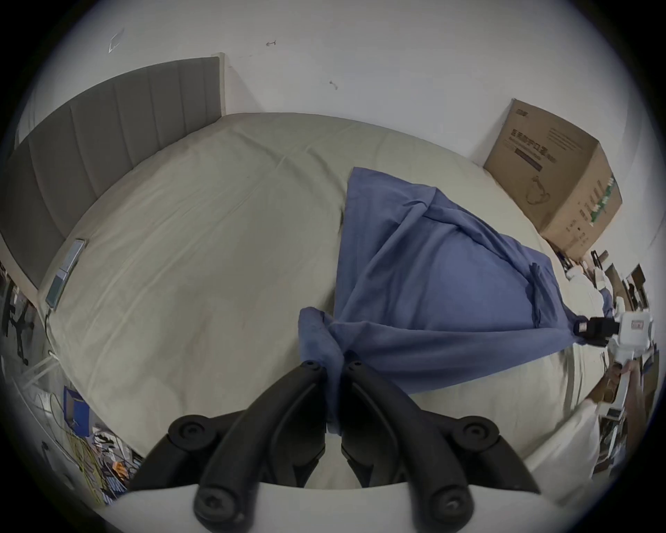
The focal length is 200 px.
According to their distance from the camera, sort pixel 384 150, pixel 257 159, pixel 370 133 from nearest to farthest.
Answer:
pixel 257 159 → pixel 384 150 → pixel 370 133

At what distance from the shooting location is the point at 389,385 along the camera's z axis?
70 millimetres

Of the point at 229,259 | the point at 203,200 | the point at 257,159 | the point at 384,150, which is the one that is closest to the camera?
the point at 229,259

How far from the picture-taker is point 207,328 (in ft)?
0.526

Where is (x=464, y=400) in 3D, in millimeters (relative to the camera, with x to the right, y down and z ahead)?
(137, 140, 145)

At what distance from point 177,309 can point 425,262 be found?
300 millimetres

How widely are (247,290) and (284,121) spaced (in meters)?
0.756

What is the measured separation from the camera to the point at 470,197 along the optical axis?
1.460 ft

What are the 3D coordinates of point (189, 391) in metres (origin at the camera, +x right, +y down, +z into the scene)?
(-0.127, 0.110, 0.121)

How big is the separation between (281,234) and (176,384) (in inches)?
8.23

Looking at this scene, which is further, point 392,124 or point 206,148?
point 392,124

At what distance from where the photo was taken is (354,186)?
333mm

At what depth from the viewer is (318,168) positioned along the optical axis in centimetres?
37.4

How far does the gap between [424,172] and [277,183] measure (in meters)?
0.402

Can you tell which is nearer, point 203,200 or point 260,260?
point 260,260

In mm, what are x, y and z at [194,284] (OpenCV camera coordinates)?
(-155, 19, 185)

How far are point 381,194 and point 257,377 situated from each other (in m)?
0.313

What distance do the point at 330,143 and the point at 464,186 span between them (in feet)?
1.394

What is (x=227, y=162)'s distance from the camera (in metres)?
0.362

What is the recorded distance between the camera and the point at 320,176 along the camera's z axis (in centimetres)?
35.1

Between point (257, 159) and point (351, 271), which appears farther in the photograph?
point (257, 159)

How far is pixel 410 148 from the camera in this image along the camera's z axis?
0.611 metres

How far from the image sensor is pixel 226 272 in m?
0.201
